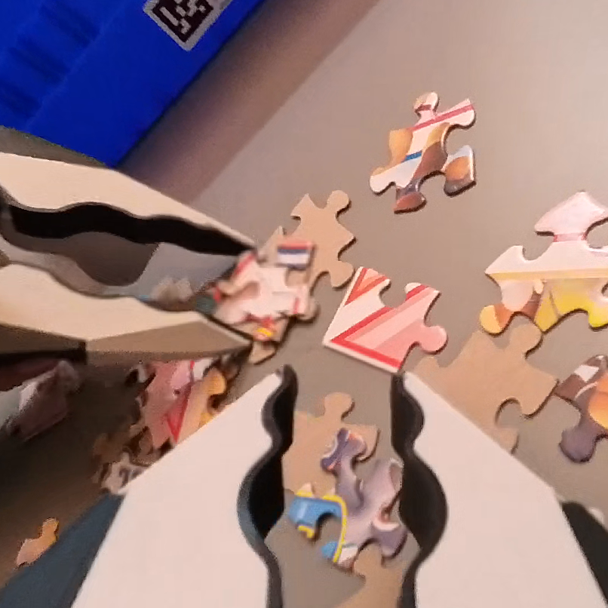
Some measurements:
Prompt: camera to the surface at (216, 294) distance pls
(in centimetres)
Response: The camera is 28.4 centimetres from the surface at (216, 294).

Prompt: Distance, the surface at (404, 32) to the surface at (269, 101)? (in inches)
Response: It comes to 2.8 inches.

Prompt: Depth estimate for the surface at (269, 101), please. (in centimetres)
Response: Maybe 32.3 centimetres.

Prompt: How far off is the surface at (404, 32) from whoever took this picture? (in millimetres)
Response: The camera is 285 millimetres from the surface at (404, 32).

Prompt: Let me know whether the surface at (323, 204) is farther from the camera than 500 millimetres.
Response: No.

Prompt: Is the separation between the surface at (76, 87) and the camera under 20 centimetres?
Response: No.

